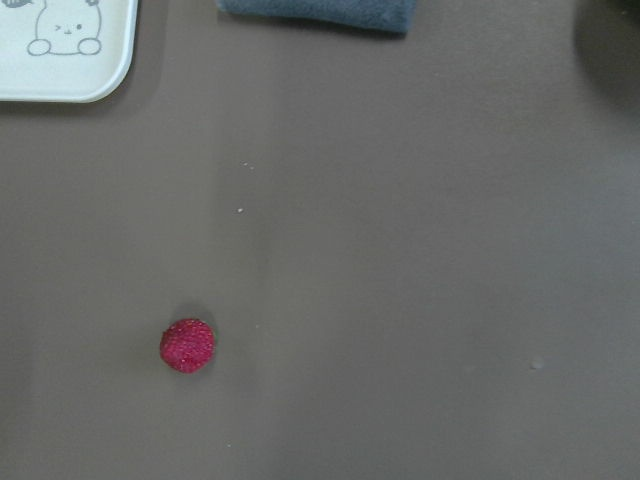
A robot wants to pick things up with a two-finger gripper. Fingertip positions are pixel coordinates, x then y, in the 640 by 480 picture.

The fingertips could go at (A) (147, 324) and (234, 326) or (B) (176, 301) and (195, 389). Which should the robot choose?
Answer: B

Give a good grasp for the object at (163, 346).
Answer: [[147, 343], [234, 346]]

